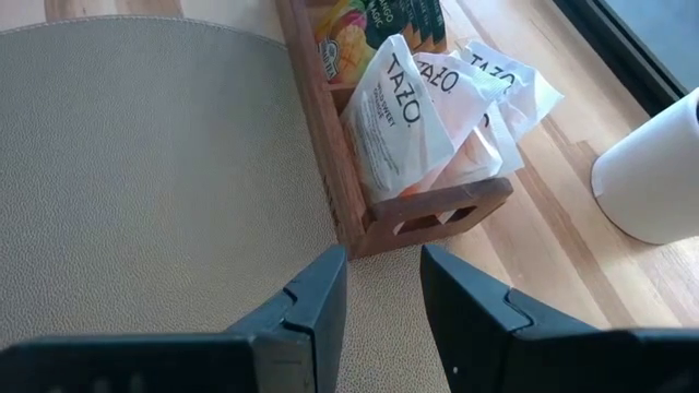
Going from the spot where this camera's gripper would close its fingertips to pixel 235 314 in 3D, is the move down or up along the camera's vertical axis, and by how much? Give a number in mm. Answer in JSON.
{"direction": "down", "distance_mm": 43}

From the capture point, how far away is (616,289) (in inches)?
8.54

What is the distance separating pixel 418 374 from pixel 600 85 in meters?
0.27

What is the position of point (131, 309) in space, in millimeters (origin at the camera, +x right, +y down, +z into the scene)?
(-114, 57, 177)

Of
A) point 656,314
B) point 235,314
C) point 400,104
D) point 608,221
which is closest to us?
point 400,104

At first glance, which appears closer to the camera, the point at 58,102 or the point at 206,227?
the point at 206,227

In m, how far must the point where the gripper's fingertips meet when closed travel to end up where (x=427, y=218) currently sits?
0.07

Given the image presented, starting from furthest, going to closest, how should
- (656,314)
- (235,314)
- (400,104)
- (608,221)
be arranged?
(608,221)
(656,314)
(235,314)
(400,104)

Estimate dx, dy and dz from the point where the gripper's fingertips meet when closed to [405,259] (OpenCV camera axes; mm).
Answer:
(19, 18, 98)

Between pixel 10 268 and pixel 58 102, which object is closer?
pixel 10 268

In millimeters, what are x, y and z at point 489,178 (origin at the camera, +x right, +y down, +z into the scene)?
(61, -9, 161)

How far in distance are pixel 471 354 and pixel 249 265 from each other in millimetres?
148

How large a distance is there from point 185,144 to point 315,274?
0.579 feet

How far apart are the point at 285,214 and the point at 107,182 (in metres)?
0.10

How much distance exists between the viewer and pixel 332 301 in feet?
0.24

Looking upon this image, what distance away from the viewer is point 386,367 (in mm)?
182

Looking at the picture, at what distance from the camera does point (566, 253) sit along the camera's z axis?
8.77 inches

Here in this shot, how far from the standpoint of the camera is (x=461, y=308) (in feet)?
0.25

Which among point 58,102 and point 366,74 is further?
point 58,102

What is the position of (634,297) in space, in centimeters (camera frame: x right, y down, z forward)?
(17.2, 6.2, 21.6)

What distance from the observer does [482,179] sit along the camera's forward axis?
159mm

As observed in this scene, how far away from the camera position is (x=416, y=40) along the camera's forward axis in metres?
0.19

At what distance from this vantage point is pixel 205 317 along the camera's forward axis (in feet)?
0.59

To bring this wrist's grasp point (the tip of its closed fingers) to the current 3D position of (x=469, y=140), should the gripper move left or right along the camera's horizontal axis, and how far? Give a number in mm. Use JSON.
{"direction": "right", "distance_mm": 39}

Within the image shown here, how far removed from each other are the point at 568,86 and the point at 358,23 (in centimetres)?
18.8

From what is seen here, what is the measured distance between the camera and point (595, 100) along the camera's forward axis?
283 mm

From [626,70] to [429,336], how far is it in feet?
0.91
